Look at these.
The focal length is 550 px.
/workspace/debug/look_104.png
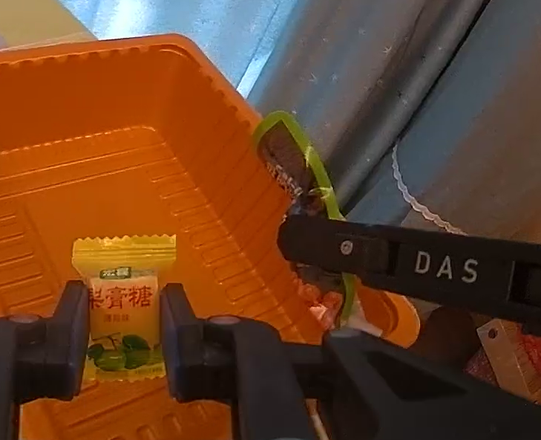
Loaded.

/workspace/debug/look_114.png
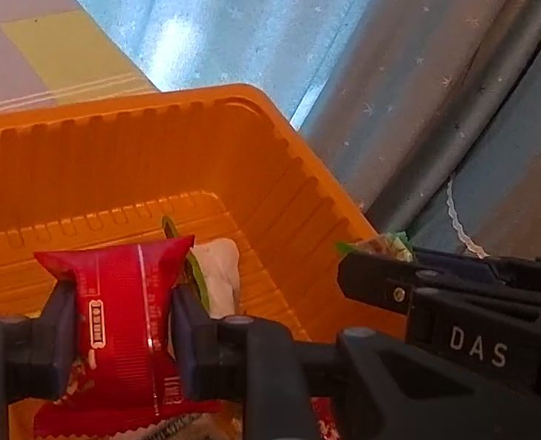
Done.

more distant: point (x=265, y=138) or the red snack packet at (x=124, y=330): Point (x=265, y=138)
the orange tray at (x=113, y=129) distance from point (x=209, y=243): 3.3 inches
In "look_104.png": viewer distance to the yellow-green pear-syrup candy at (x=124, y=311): 5.5 inches
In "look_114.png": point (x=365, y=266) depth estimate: 8.6 inches
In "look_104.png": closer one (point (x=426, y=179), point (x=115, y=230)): Point (x=115, y=230)
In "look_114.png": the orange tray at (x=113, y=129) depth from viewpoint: 11.5 inches
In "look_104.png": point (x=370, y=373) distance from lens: 3.5 inches
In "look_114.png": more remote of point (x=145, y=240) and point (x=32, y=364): Point (x=145, y=240)
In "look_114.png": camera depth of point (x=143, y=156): 12.4 inches
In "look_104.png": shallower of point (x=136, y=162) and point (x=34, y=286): Point (x=34, y=286)
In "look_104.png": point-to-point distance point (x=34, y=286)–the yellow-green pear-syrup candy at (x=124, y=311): 7.0 inches
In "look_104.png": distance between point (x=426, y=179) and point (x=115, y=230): 38.1 inches
